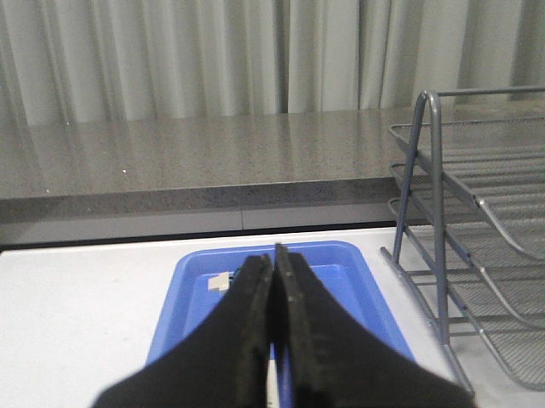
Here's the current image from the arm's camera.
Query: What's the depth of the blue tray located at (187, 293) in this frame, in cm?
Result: 55.5
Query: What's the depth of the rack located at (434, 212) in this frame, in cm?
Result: 42.5
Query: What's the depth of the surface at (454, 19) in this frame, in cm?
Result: 115.3
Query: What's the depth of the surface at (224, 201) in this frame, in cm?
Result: 70.7
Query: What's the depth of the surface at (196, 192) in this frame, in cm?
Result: 69.7
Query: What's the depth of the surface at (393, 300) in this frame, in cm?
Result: 54.0
